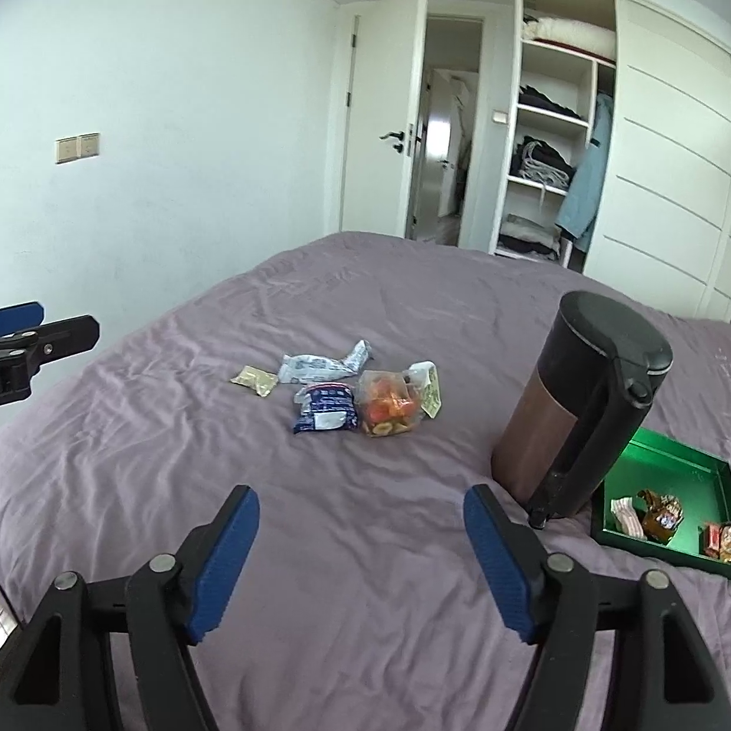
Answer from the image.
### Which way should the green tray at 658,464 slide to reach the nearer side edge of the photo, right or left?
right

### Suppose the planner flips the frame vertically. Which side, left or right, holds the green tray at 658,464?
right

